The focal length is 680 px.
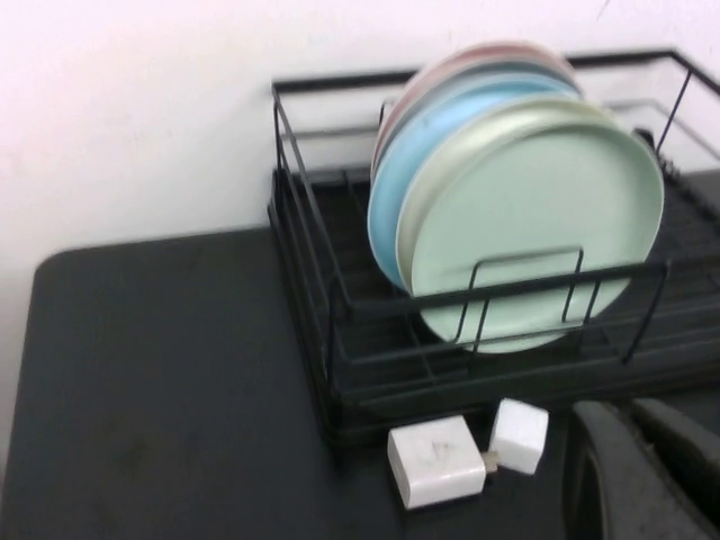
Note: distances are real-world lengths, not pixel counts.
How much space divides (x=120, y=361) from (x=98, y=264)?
0.464 ft

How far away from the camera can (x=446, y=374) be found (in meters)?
0.54

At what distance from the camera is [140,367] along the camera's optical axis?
1.840 ft

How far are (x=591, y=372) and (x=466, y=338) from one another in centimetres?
10.4

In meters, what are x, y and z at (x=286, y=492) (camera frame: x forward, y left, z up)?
(0.471, 0.048, -0.147)

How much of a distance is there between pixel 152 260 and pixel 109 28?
21.5cm

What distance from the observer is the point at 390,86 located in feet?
2.32

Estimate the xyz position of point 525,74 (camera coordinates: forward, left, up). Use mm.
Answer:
(511, -127, 153)

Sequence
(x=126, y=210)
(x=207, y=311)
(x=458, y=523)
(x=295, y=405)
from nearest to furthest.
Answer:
(x=458, y=523) < (x=295, y=405) < (x=207, y=311) < (x=126, y=210)

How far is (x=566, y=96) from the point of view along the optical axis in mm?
475

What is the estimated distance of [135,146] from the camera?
68.6cm

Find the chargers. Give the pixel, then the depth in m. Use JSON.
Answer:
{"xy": [438, 459], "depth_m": 0.460}

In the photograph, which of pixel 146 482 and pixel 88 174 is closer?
pixel 146 482

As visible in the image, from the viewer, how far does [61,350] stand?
57.5cm

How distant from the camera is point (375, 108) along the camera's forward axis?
72.0 cm

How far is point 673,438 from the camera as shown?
9.6 centimetres

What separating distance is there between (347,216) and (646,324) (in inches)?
12.50

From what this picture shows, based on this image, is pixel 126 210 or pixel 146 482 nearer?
pixel 146 482
